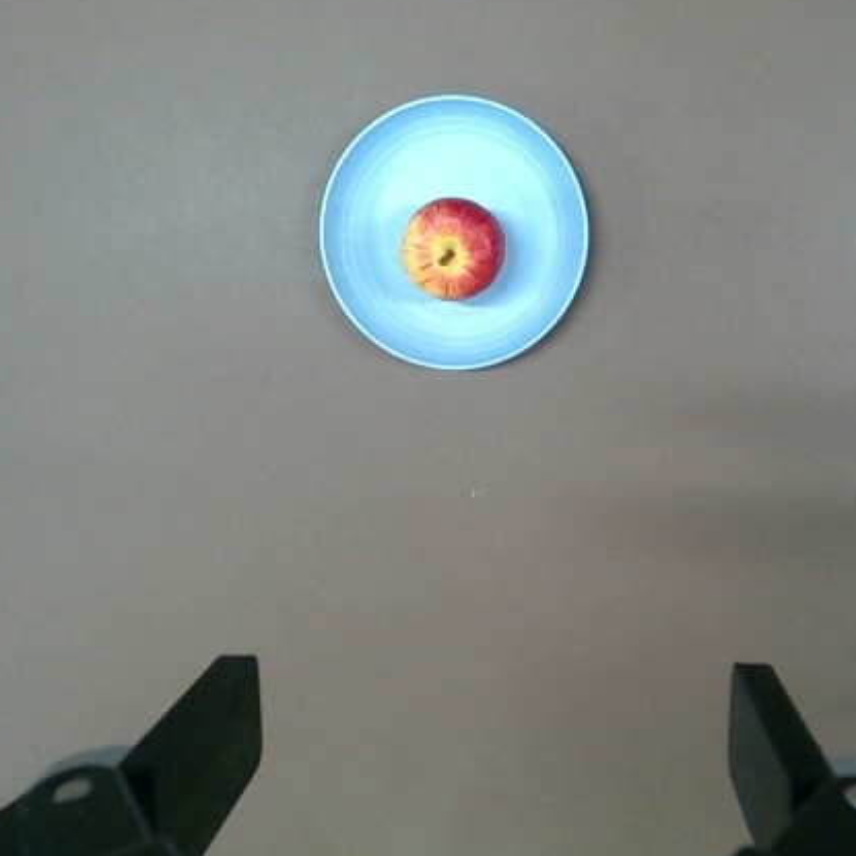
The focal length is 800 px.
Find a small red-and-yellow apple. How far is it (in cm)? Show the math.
Location: (454, 238)
Edge pixels: (403, 249), (504, 249)
Size in the image = 504 - 403 = 101 px
True size: about 7.0 cm
Depth = focal length * true size / size in the image = 800 * 7.0 / 101 = 55.4 cm
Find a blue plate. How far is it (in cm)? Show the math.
Location: (473, 149)
Edge pixels: (454, 95), (454, 368)
Size in the image = 368 - 95 = 273 px
True size: about 19.9 cm
Depth = focal length * true size / size in the image = 800 * 19.9 / 273 = 58.3 cm
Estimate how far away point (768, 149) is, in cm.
59.9
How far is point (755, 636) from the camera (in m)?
0.66
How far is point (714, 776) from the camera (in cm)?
67.6
